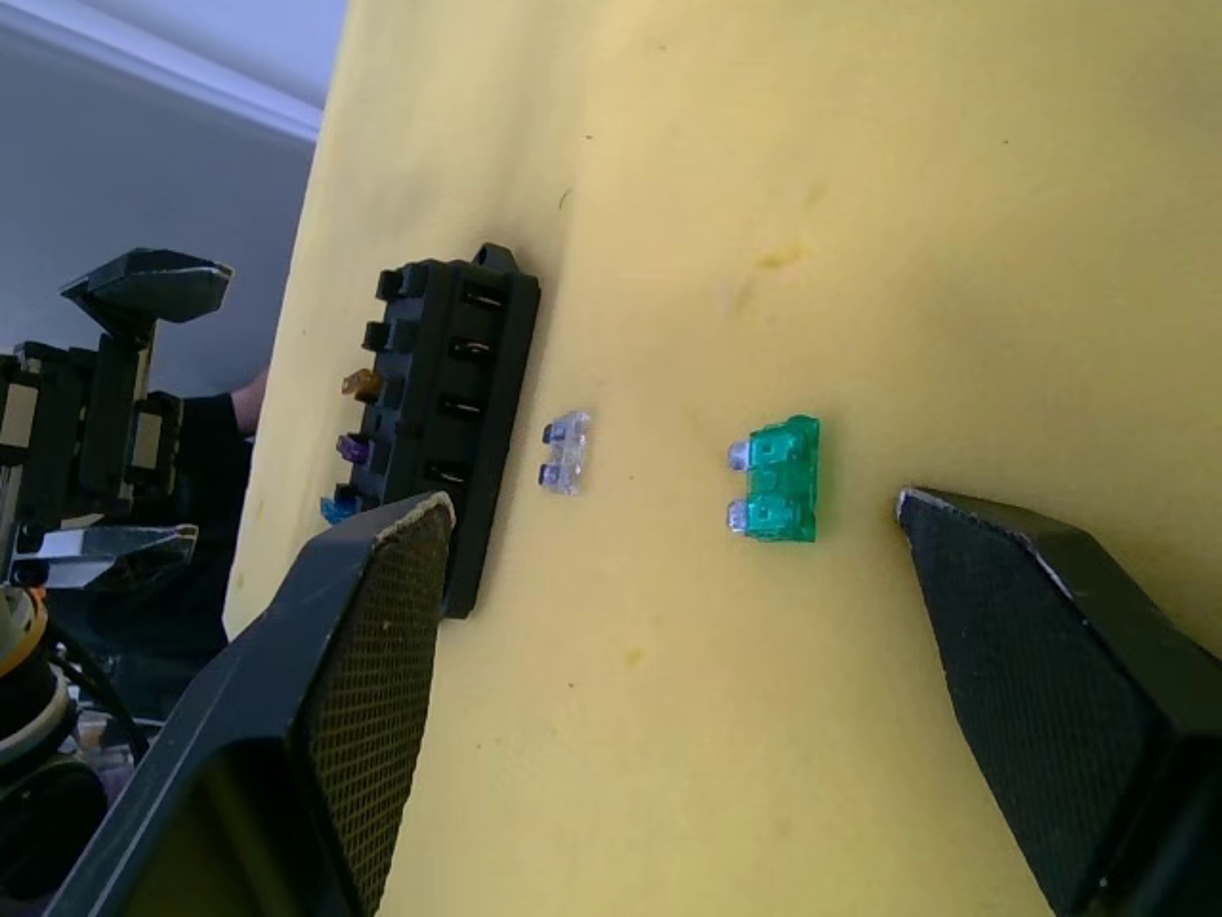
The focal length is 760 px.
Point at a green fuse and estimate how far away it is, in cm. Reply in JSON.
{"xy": [778, 459], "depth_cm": 11.2}
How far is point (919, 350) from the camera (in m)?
0.101
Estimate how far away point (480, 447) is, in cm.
19.5
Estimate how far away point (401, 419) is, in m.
0.188
